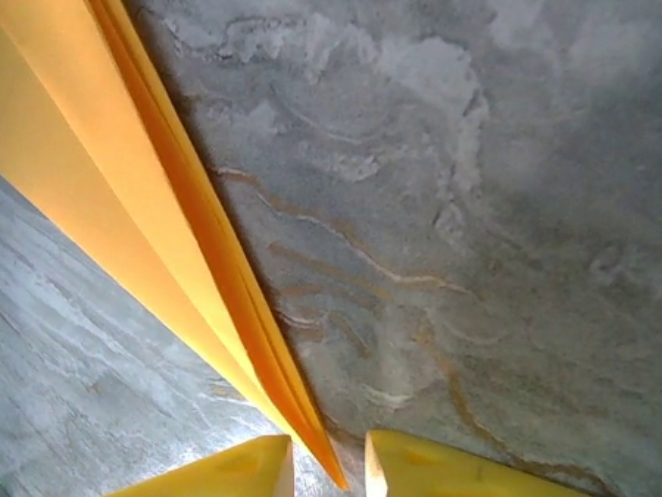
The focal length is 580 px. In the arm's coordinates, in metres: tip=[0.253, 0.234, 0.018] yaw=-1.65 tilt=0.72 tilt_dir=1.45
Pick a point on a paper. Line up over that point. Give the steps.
Paper: at (49, 75)
Spot straight below the gripper: (352, 442)
Offset right in the picture ≈ -0.073 m
Offset up in the picture ≈ 0.055 m
Picture right, in the arm's axes = (cos(yaw), sin(yaw)) = (cos(-1.65), sin(-1.65)) = (-0.079, -0.997)
Picture up, in the arm's axes = (-sin(yaw), cos(yaw)) = (0.997, -0.079)
Move = offset right × picture right + offset up × picture up = -0.073 × (-0.079, -0.997) + 0.055 × (0.997, -0.079) = (0.061, 0.068) m
New position = tip + move = (0.253, 0.234) + (0.061, 0.068) = (0.314, 0.302) m
Distance to move = √(0.061² + 0.068²) = 0.091 m
Lined up before moving (within 0.02 m)? 0.091 ≥ 0.02, so no
